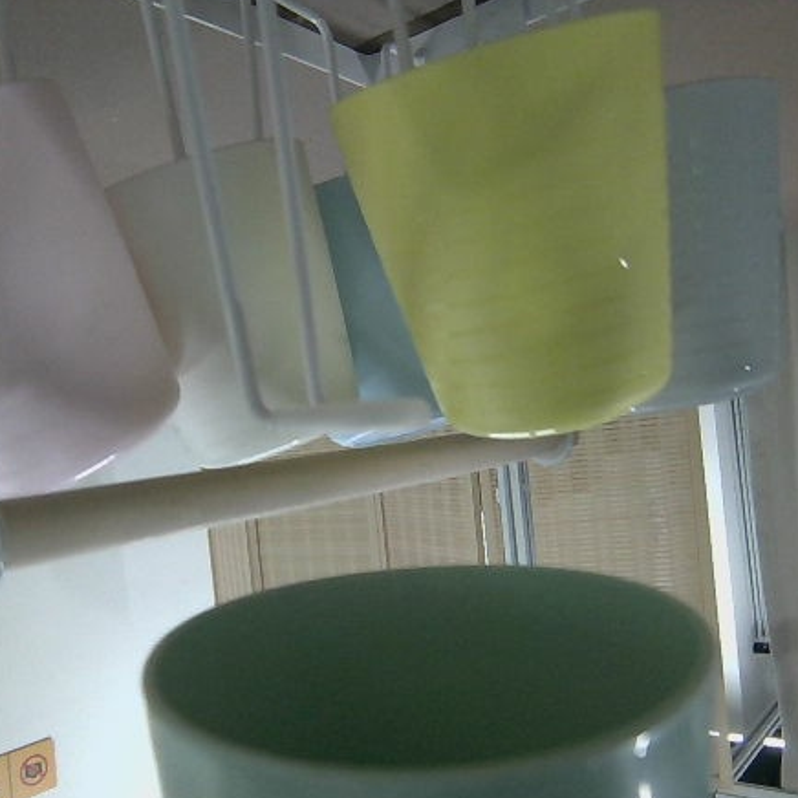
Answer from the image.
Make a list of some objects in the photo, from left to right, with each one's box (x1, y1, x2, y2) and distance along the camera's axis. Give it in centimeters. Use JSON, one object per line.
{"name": "light blue cup", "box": [315, 176, 447, 447], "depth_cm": 26.5}
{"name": "yellow-green cup", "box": [333, 11, 672, 436], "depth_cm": 17.1}
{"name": "light blue cup", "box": [631, 79, 787, 414], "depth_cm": 21.8}

